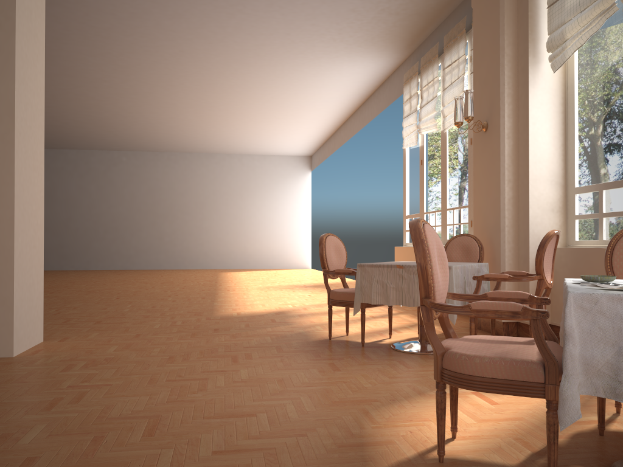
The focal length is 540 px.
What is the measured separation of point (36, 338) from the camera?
4436 mm

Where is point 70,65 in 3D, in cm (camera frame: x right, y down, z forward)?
(-426, -309, 956)

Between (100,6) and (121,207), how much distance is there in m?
11.7

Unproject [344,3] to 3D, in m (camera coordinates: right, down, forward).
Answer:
(0.44, -3.11, 7.10)

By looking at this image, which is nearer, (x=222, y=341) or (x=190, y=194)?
(x=222, y=341)

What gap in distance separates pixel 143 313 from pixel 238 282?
18.0ft

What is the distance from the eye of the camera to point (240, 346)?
4351 millimetres

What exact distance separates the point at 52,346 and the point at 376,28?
611cm

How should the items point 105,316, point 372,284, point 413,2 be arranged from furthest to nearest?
point 413,2, point 105,316, point 372,284

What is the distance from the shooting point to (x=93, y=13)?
7.38m

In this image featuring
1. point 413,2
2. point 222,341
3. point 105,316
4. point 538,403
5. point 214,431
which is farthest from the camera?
point 413,2

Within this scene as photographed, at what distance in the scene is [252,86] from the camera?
10757mm

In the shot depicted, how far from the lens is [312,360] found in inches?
151

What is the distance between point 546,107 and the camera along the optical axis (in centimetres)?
471

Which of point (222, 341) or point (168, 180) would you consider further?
point (168, 180)

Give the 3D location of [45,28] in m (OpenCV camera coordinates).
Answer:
(-3.90, -3.10, 7.92)

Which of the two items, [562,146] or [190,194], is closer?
[562,146]

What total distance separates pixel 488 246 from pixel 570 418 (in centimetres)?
364

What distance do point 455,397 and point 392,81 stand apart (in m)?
8.49

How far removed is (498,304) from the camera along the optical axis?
6.06ft

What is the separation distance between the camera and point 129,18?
24.8 feet

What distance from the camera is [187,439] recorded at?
2267 millimetres

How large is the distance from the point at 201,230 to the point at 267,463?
16942 millimetres
